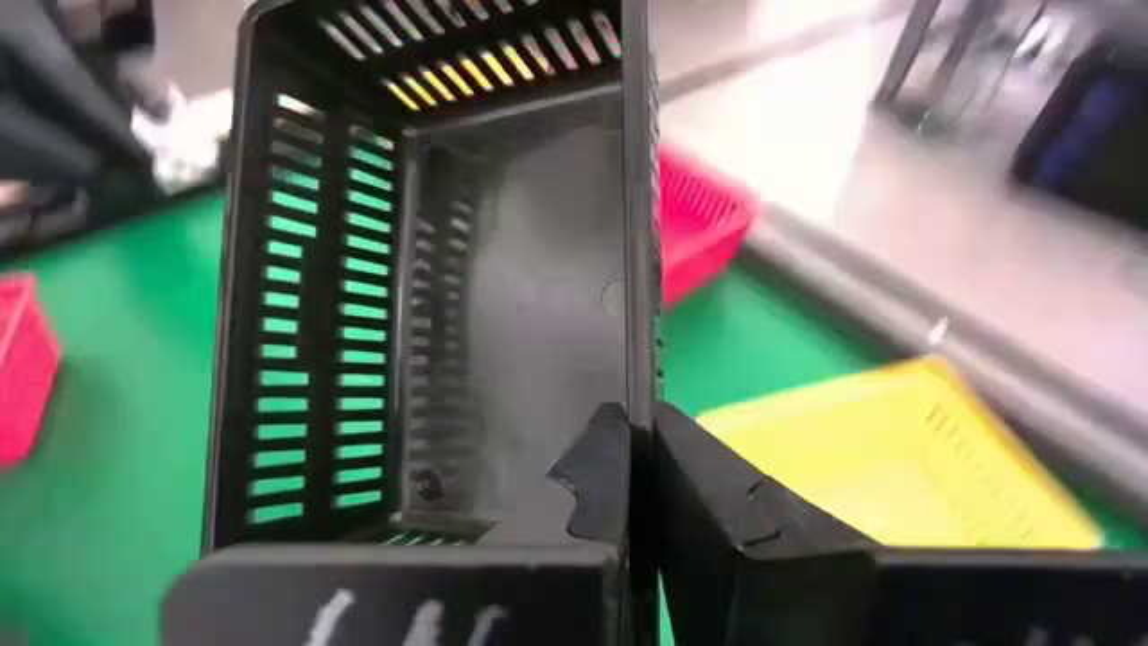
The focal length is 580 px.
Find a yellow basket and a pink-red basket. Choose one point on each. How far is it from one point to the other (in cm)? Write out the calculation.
Yellow basket: at (883, 440), depth ~ 33.1 cm
Pink-red basket: at (29, 347), depth ~ 34.1 cm
Gap across the image ~ 50.3 cm
Depth gap = 34.1 - 33.1 = 1.0 cm
Total distance = sqrt(gap across the image**2 + depth gap**2) = sqrt(50.3**2 + 1.0**2) = 50.3 cm
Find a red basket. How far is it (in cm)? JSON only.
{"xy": [711, 207], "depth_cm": 43.7}
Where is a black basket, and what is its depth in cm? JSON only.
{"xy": [440, 307], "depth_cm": 18.0}
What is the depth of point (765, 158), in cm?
204.3
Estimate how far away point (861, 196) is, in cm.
191.6
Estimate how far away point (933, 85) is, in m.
2.390
